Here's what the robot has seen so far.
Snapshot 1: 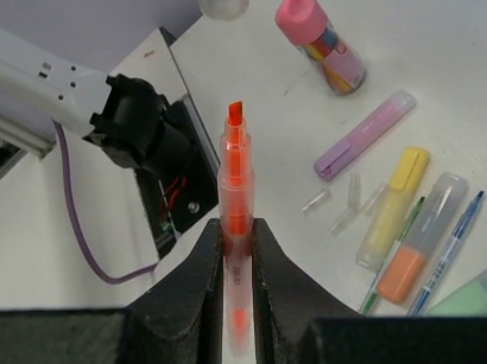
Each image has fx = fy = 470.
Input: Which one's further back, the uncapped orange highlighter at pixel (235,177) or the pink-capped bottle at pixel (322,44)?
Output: the pink-capped bottle
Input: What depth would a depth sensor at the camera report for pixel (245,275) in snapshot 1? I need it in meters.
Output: 0.142 metres
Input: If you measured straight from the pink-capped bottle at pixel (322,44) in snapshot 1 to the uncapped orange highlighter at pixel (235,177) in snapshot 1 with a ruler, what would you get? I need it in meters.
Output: 0.350 metres
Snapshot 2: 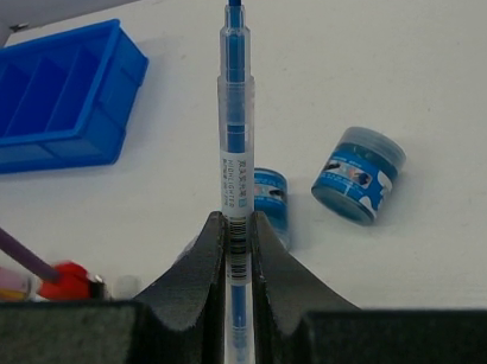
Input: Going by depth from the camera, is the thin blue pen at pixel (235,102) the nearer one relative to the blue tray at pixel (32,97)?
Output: yes
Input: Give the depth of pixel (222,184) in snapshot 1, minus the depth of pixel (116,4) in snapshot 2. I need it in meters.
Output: -0.745 metres
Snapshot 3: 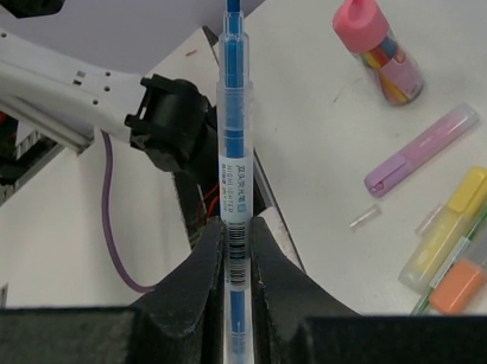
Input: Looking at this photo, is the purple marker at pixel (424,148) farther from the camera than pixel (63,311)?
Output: yes
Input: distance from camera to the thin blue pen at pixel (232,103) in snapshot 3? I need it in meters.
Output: 0.123 metres
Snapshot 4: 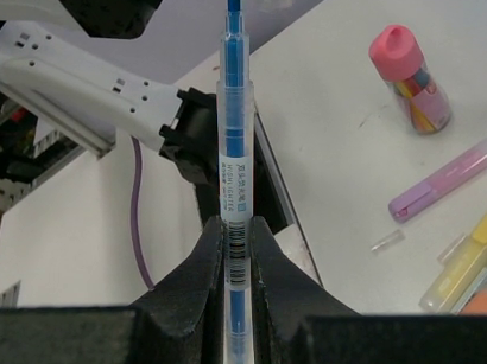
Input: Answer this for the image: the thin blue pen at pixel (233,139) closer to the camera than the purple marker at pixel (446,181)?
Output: yes
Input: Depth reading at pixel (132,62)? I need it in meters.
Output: 0.774 metres
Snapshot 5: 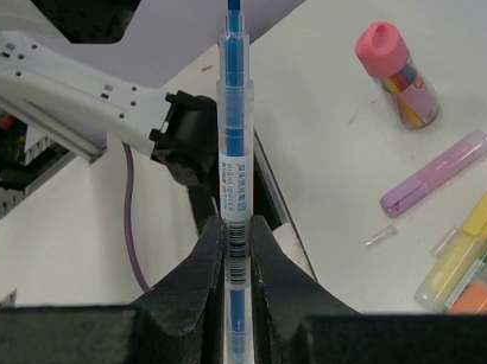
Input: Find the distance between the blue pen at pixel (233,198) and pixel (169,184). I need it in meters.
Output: 0.571 metres
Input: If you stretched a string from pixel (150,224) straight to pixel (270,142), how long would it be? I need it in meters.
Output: 0.213 metres
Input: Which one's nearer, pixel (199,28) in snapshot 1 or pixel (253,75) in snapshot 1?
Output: pixel (253,75) in snapshot 1
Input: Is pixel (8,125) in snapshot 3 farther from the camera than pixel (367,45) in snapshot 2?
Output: yes
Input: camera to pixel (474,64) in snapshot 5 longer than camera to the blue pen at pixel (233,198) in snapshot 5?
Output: yes
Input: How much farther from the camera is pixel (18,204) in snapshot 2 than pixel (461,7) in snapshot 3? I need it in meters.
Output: 0.203 metres
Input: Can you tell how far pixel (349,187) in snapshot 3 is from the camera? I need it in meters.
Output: 0.472 metres
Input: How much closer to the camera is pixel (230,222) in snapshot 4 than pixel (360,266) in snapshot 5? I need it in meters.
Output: 0.326 metres
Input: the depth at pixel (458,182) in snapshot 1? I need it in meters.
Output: 0.387 metres
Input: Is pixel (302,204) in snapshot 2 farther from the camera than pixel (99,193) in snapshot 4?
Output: no
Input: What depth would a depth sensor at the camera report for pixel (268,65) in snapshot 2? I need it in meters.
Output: 0.604 metres
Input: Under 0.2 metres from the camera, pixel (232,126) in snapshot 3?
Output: yes
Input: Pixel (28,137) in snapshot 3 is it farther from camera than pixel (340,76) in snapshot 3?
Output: yes
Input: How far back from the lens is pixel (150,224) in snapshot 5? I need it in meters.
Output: 0.676 metres
